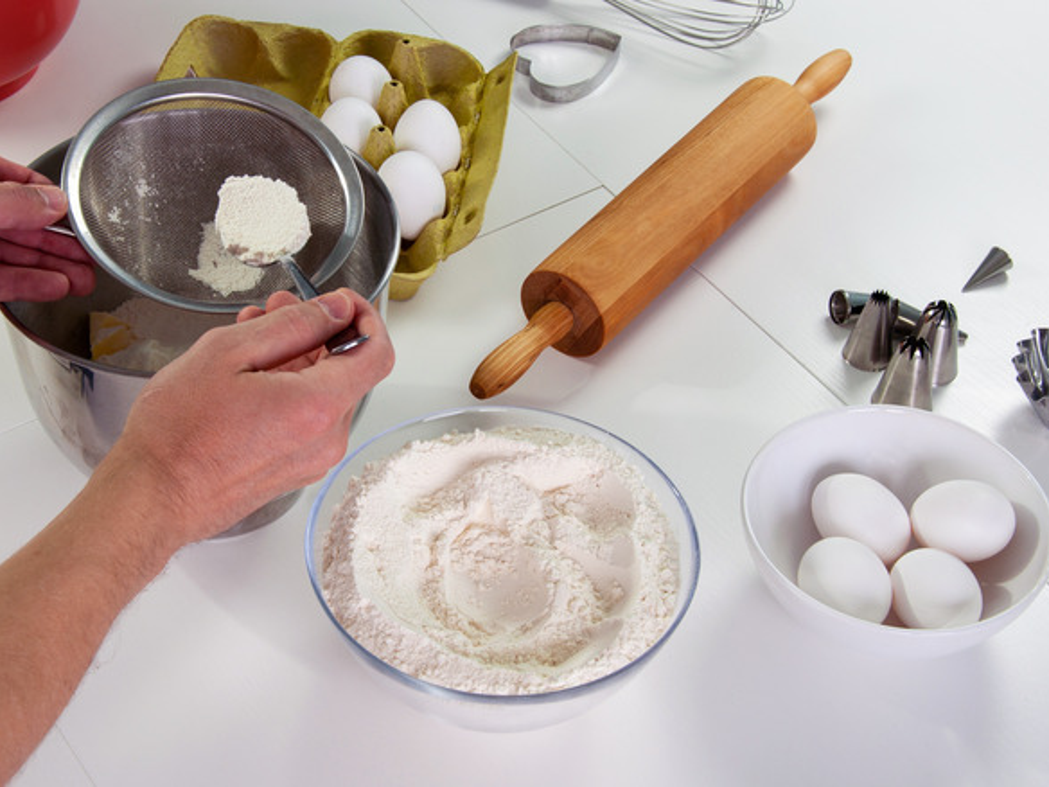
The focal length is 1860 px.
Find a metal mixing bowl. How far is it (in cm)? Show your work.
Location: (114, 389)
Opposite edges: (27, 392), (397, 241)
Apparent size = sqrt((397 - 27)^2 + (392 - 241)^2) = 400 px
Physical size: about 20.9 cm
Distance from the camera = focal length * physical size / apparent size = 1860 * 20.9 / 400 = 97.2 cm
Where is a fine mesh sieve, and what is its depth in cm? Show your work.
Location: (184, 175)
Opposite edges: (65, 185), (360, 182)
Apparent size = sqrt((360 - 65)^2 + (185 - 182)^2) = 295 px
Physical size: about 16.6 cm
Distance from the camera = focal length * physical size / apparent size = 1860 * 16.6 / 295 = 104.7 cm
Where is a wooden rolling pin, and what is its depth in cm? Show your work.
Location: (663, 221)
Opposite edges: (476, 394), (846, 53)
Apparent size = sqrt((846 - 476)^2 + (394 - 53)^2) = 503 px
Physical size: about 30.4 cm
Distance from the camera = focal length * physical size / apparent size = 1860 * 30.4 / 503 = 112.4 cm
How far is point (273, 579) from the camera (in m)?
1.004
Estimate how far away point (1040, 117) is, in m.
1.285
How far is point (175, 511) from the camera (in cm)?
85.1
